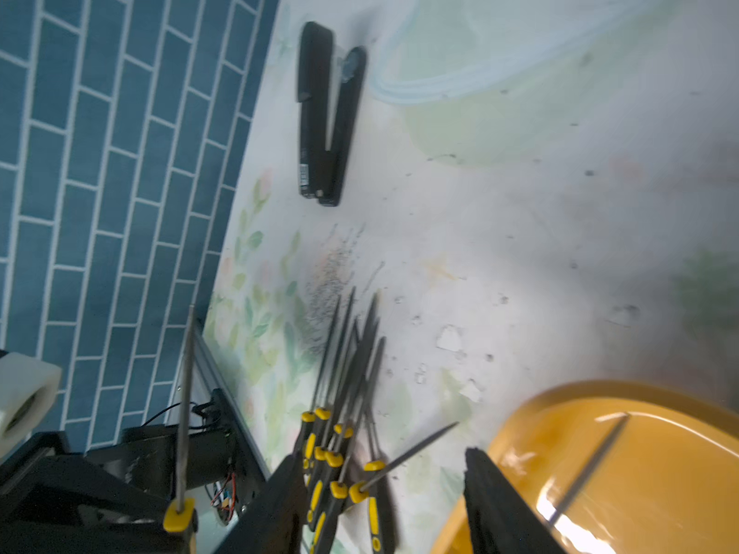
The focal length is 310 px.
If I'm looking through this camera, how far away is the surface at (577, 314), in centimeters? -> 16.6 cm
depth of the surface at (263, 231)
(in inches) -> 17.6 in
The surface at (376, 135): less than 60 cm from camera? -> Yep
